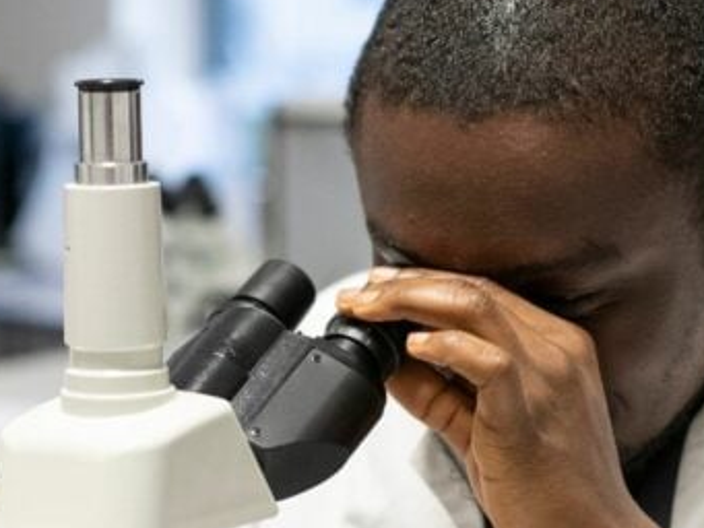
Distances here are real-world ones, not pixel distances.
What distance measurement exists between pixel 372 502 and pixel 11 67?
4829 mm

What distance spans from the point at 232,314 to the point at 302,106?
184 centimetres

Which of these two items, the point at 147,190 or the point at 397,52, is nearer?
the point at 147,190

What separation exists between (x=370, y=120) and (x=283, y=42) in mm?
4814

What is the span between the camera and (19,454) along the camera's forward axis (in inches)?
26.3

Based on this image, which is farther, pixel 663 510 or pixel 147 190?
pixel 663 510

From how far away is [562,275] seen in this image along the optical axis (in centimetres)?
104

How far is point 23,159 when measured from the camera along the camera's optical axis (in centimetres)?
538

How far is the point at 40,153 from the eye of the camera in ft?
17.6

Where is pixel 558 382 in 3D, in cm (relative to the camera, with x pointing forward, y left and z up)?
(98, -9, -5)

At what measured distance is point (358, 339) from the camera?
2.98 feet

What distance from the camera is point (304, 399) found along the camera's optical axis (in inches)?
32.8

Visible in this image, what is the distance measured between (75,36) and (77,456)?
5.24 m

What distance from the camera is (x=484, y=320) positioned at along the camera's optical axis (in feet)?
3.20

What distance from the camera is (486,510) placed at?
1021 mm

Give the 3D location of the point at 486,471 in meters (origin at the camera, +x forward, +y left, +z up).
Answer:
(1.00, -0.06, -0.10)

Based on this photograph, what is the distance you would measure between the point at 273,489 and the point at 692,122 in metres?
0.38

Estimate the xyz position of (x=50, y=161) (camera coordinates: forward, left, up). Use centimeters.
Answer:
(528, 75, 26)

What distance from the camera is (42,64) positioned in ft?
19.4

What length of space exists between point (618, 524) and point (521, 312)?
108mm
